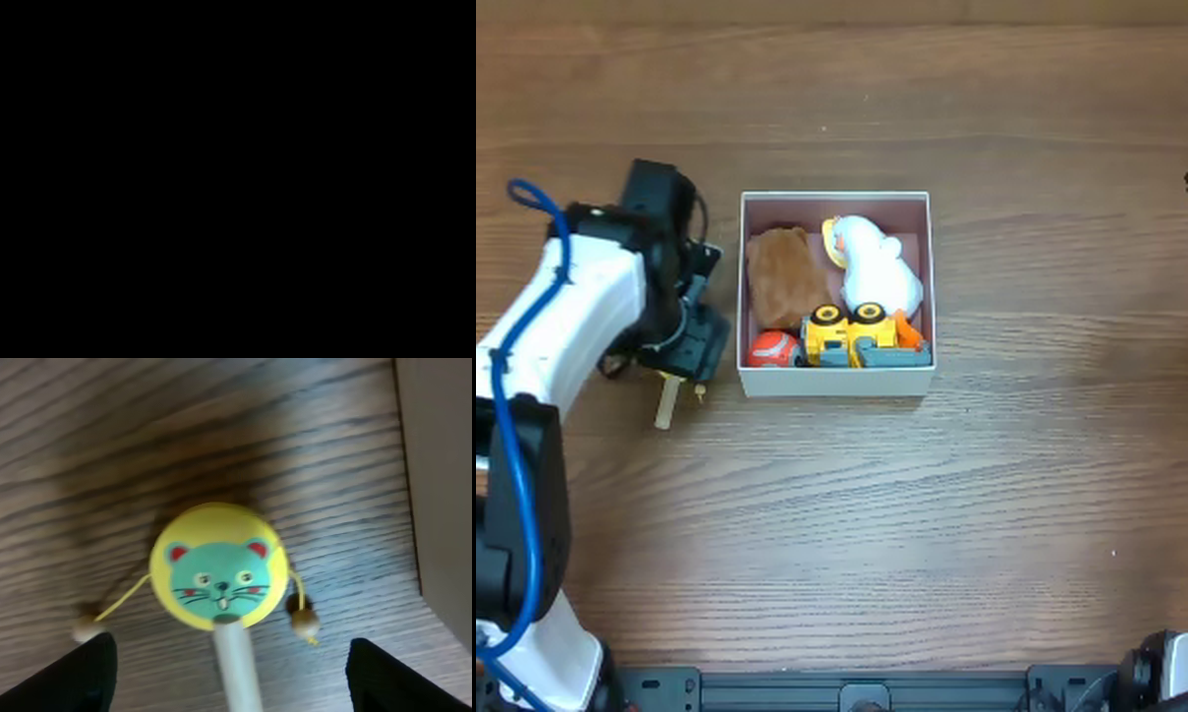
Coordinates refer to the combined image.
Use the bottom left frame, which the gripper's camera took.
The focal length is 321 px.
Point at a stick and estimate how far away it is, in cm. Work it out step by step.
Location: (238, 668)
Opposite edges: (221, 671), (253, 664)
Size in pixels = √((253 − 221)² + (671 − 664)²) = 33 px
Actual size ≈ 1.4 cm
Distance = focal length × actual size ÷ size in pixels = 321 × 1.4 ÷ 33 = 13.6 cm
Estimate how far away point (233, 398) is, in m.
0.10
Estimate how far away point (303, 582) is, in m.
0.13
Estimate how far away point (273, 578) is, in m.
0.12
